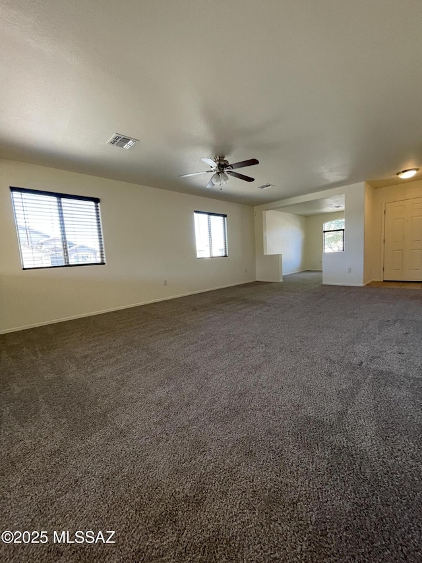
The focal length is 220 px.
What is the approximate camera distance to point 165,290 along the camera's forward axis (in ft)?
18.0

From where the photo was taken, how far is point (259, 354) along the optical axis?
2.29 meters

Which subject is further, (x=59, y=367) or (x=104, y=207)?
(x=104, y=207)

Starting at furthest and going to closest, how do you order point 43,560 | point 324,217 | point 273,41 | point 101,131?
point 324,217 → point 101,131 → point 273,41 → point 43,560

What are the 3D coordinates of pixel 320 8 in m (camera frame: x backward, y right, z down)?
(-1.50, 0.73, -1.82)

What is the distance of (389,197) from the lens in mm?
6035

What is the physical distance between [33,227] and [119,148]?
75.4 inches

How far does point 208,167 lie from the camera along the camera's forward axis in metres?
4.09

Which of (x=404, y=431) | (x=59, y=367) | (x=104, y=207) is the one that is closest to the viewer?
(x=404, y=431)

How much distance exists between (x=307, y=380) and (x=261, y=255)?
6320 mm

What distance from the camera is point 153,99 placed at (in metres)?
2.26

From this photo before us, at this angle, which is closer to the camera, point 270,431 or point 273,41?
point 270,431

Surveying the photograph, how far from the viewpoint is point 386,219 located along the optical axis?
6.12m

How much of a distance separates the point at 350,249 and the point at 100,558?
6.58m

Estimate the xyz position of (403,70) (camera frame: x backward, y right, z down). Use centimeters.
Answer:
(-203, 173, -190)

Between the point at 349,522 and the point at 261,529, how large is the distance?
1.09 feet

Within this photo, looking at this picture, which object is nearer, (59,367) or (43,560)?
(43,560)

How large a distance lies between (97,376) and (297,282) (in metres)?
6.21

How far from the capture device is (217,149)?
133 inches

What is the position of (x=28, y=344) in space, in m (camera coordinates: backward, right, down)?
(-2.94, -2.38, 0.82)

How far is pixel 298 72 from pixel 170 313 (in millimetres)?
3553

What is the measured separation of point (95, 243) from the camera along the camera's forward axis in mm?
4355

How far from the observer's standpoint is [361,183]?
18.0 ft
